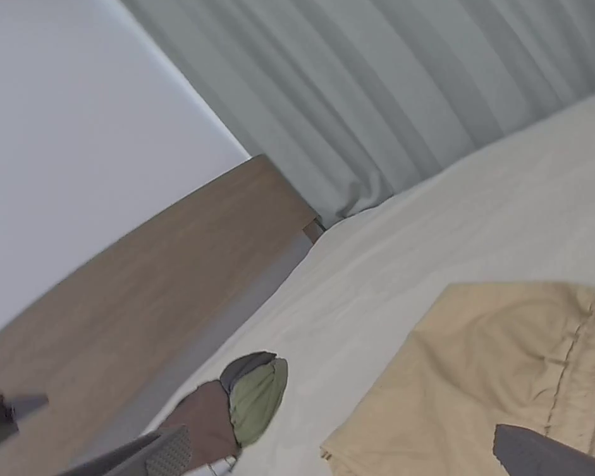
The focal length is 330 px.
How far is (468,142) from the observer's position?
3.341ft

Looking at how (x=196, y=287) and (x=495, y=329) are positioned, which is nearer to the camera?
(x=495, y=329)

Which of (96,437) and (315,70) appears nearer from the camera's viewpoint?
(96,437)

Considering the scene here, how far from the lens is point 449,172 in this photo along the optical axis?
3.230ft

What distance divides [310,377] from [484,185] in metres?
0.568

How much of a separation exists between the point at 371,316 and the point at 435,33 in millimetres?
887

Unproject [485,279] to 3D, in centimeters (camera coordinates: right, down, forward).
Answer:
(24.7, 5.3, 38.8)

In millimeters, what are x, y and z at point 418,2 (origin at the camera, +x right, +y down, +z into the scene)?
(343, -726, 840)

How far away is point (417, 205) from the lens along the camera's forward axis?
3.005ft

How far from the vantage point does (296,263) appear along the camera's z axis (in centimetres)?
138.0

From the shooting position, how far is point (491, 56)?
2.687 ft

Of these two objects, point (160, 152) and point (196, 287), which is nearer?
point (196, 287)

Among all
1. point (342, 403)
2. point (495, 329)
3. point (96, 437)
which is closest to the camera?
point (495, 329)

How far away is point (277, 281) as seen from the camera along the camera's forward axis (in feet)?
4.257

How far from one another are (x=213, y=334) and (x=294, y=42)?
42.43 inches

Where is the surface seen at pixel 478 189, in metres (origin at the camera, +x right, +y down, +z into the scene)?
(0.417, -0.120, 0.692)

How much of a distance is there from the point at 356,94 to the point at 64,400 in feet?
4.446

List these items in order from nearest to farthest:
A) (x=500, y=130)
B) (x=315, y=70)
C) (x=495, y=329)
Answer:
(x=495, y=329) → (x=500, y=130) → (x=315, y=70)

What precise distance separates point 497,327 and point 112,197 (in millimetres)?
1235

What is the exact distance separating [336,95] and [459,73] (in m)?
0.454

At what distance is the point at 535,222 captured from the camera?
40.7 centimetres

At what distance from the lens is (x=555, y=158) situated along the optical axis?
1.736 ft

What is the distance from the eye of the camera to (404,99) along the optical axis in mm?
1041
